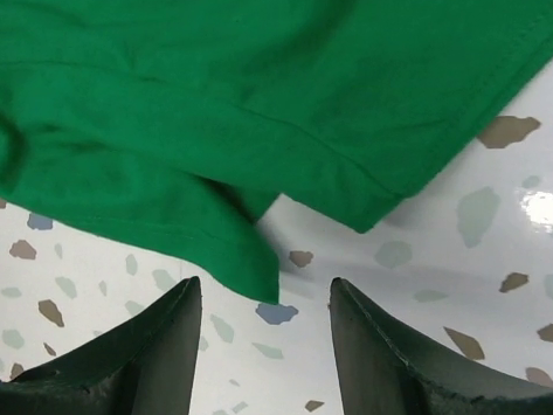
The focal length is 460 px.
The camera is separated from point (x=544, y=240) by 0.154 meters.
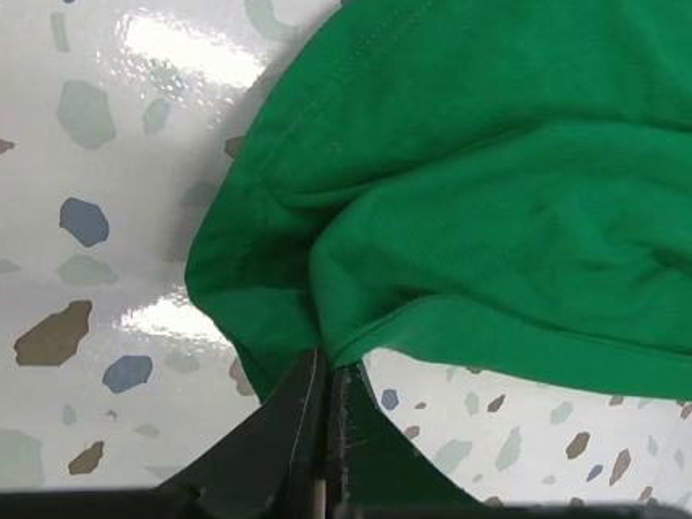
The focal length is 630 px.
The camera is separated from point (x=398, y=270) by 0.225 meters.
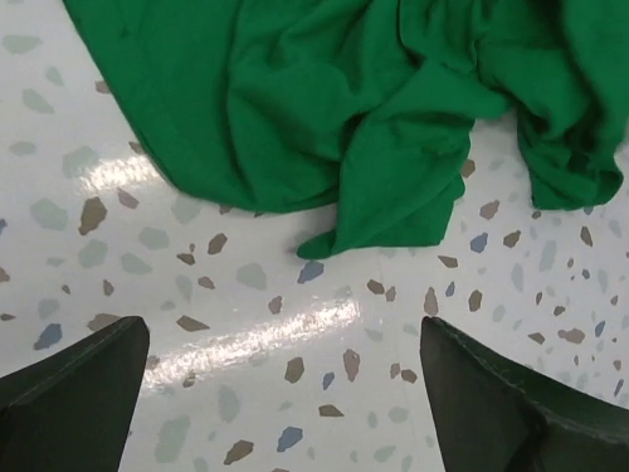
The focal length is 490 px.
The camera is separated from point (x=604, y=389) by 0.413 meters.
